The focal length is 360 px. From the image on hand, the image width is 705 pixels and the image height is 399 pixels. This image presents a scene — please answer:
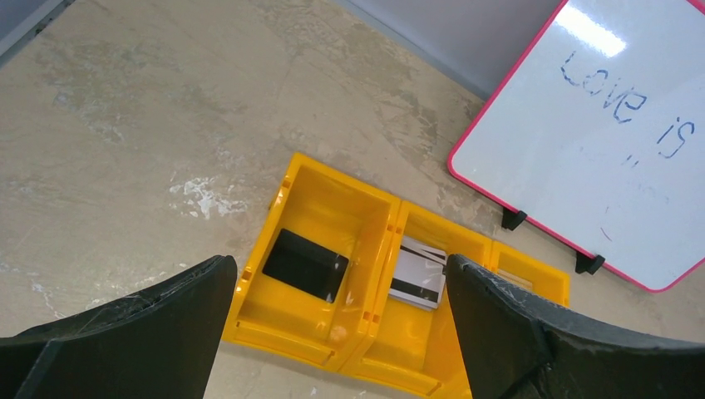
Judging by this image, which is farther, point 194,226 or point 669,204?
point 669,204

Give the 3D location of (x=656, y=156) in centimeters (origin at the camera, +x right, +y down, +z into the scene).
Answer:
(38.6, -6.0, 45.6)

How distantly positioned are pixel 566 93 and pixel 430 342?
1.114 feet

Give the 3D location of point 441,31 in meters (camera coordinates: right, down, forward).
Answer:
(0.125, -0.258, 0.535)

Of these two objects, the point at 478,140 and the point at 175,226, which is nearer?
the point at 175,226

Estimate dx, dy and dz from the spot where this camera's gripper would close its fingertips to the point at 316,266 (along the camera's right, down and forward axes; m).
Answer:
(-0.038, 0.045, 0.246)

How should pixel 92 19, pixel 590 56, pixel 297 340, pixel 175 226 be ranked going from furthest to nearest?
pixel 590 56, pixel 92 19, pixel 175 226, pixel 297 340

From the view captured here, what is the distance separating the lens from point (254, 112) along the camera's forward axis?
42.3 cm

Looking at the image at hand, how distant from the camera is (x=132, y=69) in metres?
0.38

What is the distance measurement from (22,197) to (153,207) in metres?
0.10

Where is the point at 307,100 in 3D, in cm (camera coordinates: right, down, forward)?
(-6.4, -13.1, 45.4)

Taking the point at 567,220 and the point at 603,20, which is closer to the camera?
the point at 603,20

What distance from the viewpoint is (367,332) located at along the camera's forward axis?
31.8 cm

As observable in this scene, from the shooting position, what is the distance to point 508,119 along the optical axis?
44.6cm

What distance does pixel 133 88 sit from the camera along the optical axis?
379 mm

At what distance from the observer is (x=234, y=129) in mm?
408

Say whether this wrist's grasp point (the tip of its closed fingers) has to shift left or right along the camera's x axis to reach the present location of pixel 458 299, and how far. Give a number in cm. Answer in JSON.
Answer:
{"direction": "right", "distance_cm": 4.4}

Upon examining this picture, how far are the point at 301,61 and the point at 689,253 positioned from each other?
617 mm

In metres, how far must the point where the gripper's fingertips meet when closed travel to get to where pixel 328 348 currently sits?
0.22

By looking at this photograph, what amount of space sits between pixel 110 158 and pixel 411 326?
0.37 m

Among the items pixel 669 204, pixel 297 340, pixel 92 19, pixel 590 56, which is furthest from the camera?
pixel 669 204

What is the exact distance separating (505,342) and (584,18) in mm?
442

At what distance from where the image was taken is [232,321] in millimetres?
305

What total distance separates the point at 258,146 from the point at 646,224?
0.54m

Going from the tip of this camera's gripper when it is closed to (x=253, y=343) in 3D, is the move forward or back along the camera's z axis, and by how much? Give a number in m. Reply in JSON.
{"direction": "forward", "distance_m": 0.177}

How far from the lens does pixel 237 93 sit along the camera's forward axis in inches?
16.59

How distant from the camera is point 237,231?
1.238 feet
